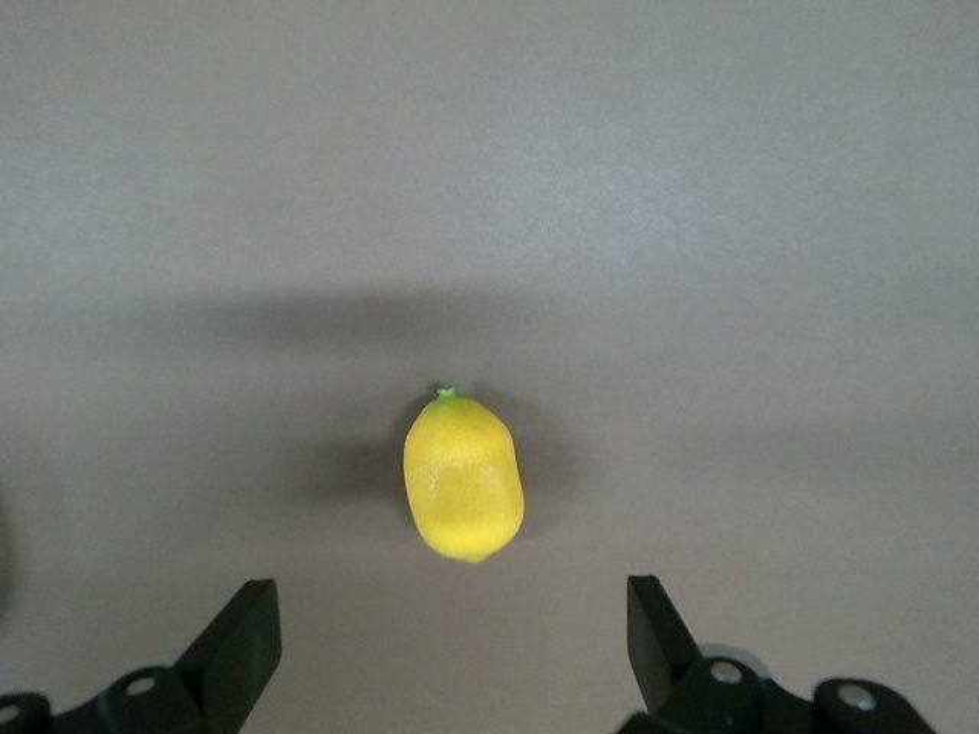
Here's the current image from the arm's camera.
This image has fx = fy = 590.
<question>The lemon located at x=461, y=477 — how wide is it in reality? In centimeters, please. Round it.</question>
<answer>About 6 centimeters.</answer>
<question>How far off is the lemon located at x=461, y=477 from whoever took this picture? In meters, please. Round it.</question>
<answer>About 0.29 meters.</answer>
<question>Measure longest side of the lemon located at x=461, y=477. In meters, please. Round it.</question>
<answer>About 0.09 meters.</answer>
